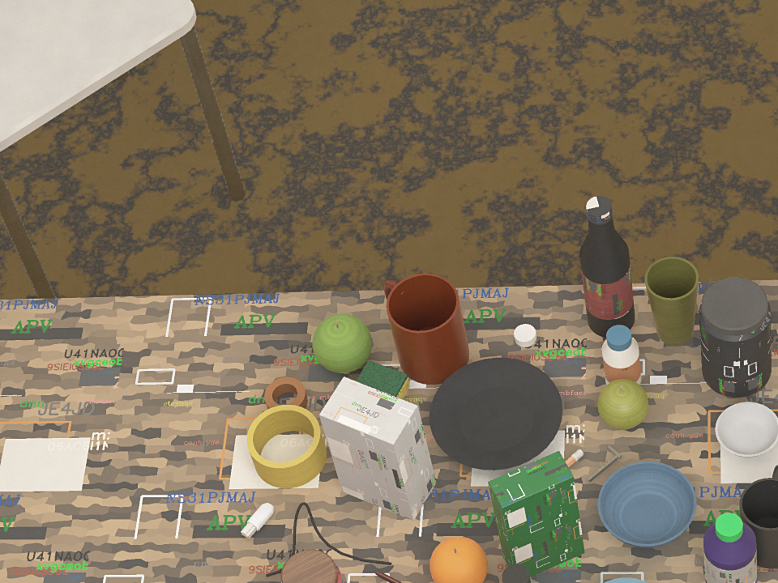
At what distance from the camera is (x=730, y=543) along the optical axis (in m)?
2.538

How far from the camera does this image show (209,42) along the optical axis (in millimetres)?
4173

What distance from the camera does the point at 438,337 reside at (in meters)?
2.776

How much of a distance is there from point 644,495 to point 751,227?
1.137 metres

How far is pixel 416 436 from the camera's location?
2659 millimetres

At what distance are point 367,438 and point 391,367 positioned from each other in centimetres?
26.6

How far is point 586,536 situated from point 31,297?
148.1cm

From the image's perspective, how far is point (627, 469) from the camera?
8.874 feet

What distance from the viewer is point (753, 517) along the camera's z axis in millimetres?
2660

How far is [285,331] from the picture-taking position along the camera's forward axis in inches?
115.50

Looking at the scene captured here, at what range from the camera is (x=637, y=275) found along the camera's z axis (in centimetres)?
373.0

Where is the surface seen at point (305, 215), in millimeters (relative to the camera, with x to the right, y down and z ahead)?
(-143, -130, 3902)

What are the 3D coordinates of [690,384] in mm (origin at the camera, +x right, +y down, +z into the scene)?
(370, 114, 2800)

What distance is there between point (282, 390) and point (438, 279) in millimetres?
248

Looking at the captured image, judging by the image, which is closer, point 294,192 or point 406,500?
point 406,500

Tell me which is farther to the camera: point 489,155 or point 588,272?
point 489,155

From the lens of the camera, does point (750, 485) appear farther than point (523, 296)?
No
